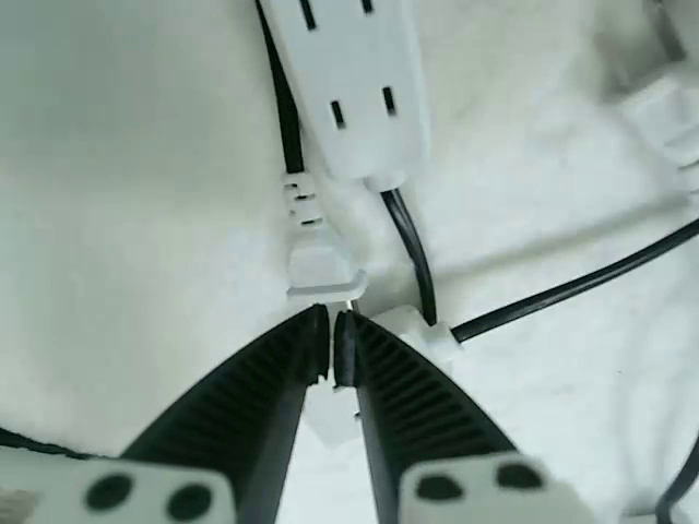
### closer to camera: the white outlet strip at column 355, row 76 or the white two-prong plug at column 317, row 265? Answer in JSON.
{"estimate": "white outlet strip"}

### What is the depth value of the spot at pixel column 572, row 143 in centimeters? Answer in JSON.
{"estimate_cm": 12.9}

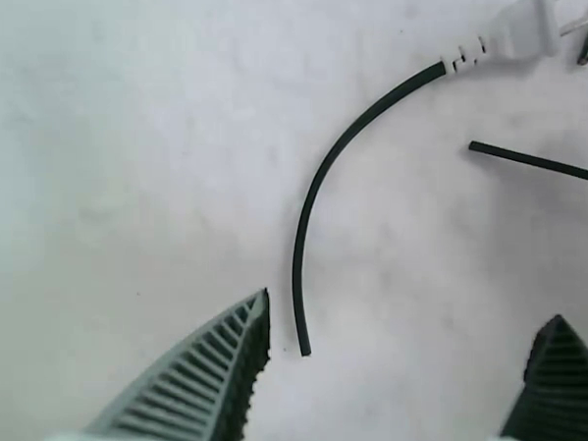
### What is the depth value of the table at column 130, row 136 in centimeters? Answer in JSON.
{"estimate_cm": 17.6}

